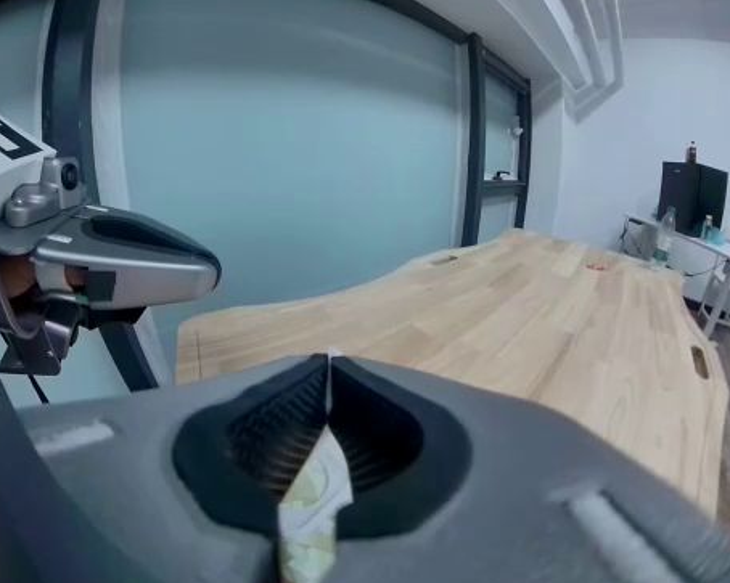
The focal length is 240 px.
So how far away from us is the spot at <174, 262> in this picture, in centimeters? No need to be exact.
11 cm

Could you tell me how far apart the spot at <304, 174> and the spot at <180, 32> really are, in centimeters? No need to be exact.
60 cm

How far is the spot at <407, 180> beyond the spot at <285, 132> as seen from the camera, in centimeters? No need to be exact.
40 cm

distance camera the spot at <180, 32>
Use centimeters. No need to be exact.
31 cm

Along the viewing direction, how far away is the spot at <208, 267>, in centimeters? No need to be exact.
13 cm

